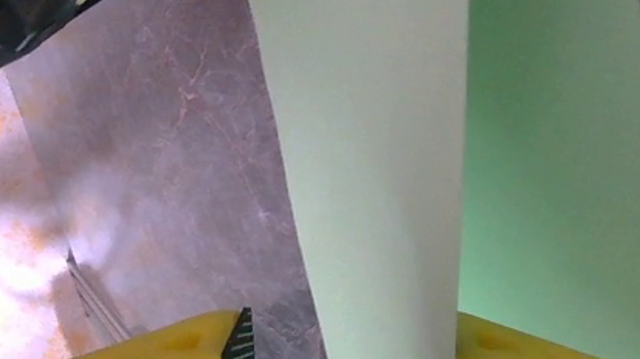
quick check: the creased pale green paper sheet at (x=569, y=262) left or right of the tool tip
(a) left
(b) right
(b)
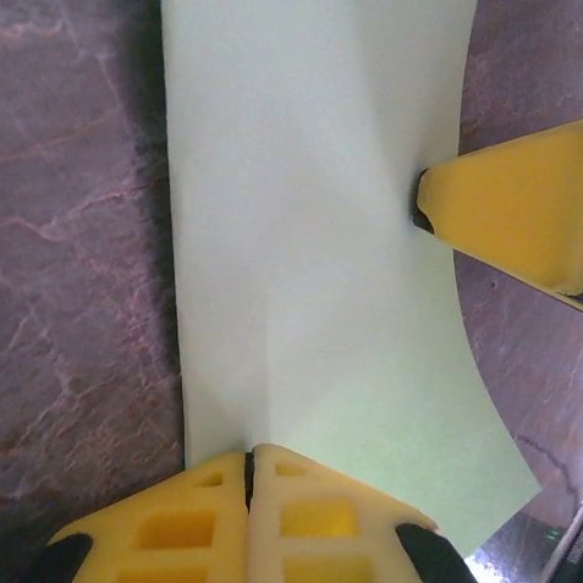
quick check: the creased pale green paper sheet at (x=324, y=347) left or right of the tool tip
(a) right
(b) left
(a)
